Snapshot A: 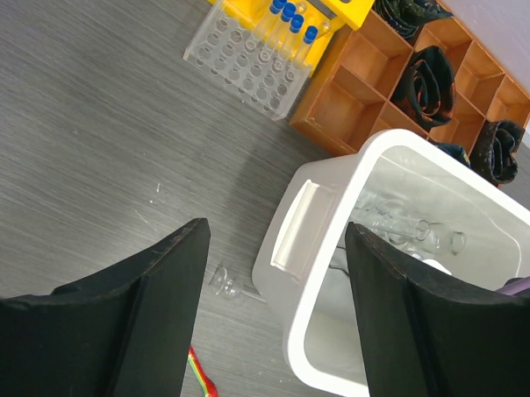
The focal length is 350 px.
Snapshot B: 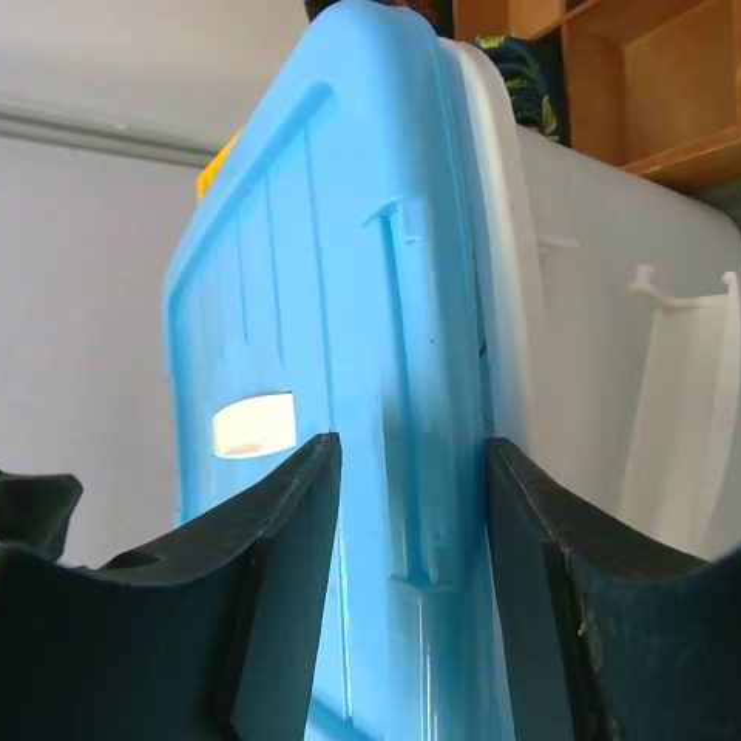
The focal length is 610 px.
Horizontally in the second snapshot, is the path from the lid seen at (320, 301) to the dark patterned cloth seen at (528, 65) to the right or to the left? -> Right.
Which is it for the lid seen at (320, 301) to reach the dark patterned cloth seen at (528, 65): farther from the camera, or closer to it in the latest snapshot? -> Farther.
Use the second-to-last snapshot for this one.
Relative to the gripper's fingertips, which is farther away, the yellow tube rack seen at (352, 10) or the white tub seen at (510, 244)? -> The white tub.
